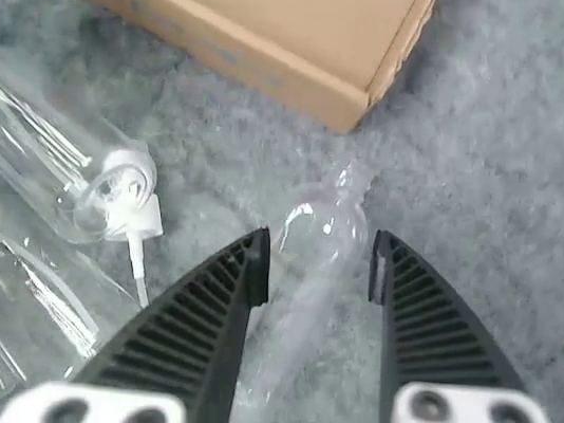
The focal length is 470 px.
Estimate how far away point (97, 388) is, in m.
0.07
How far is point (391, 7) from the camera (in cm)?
24.3
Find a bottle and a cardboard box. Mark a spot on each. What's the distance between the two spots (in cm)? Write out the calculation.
Bottle: pixel (85, 177), depth ~ 21.3 cm
Cardboard box: pixel (305, 7), depth ~ 23.9 cm
Difference in the image plane ~ 12.9 cm
Depth difference = 23.9 - 21.3 = 2.6 cm
Distance = sqrt(difference in the image plane**2 + depth difference**2) = sqrt(12.9**2 + 2.6**2) = 13.2 cm
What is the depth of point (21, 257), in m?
0.20
